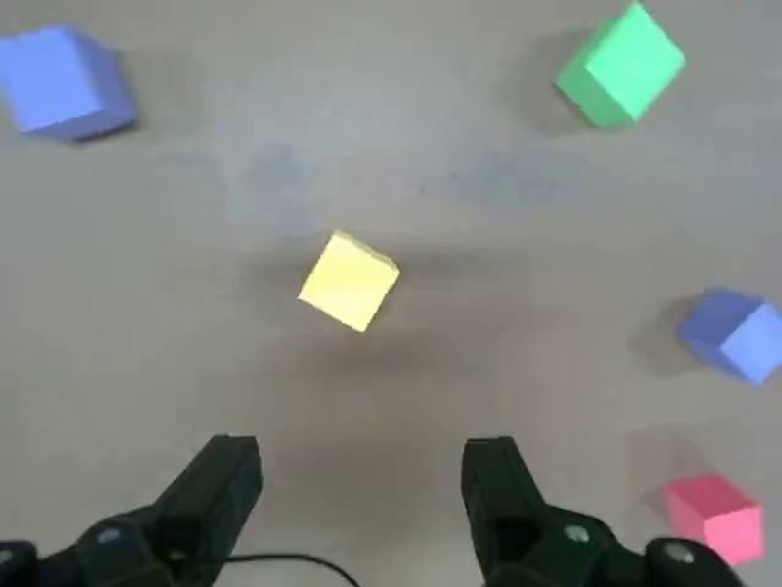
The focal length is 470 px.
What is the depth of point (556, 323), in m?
0.47
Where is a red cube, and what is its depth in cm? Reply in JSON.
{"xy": [710, 510], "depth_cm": 48.6}
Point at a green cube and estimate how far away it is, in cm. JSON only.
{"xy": [626, 64], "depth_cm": 37.5}
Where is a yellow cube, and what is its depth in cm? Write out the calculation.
Location: (351, 278)
Endpoints: (330, 315), (369, 247)
Size in the image = sqrt((369 - 330)^2 + (315 - 247)^2) = 78 px
Physical size: about 6.4 cm
Depth = focal length * physical size / size in the image = 470 * 6.4 / 78 = 38.6 cm
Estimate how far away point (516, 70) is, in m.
0.42
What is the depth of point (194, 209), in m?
0.42
